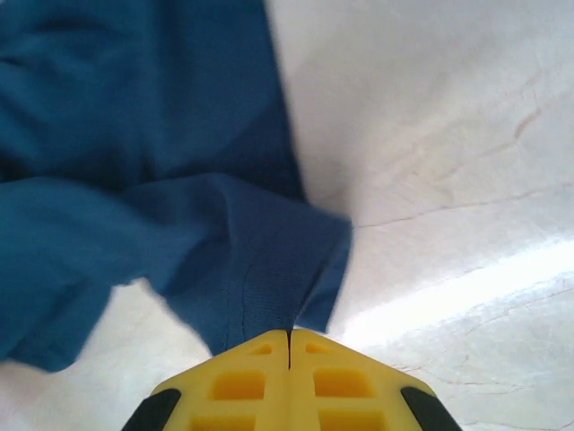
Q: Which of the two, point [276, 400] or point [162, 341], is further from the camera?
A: Point [162, 341]
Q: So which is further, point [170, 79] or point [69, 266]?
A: Point [69, 266]
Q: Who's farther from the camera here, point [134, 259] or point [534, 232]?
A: Point [134, 259]
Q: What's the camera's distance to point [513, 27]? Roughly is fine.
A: 0.12m
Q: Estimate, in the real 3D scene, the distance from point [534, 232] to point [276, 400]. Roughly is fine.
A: 0.13m
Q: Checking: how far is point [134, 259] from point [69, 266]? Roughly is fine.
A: 0.07m
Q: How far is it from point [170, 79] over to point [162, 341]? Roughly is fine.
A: 0.18m
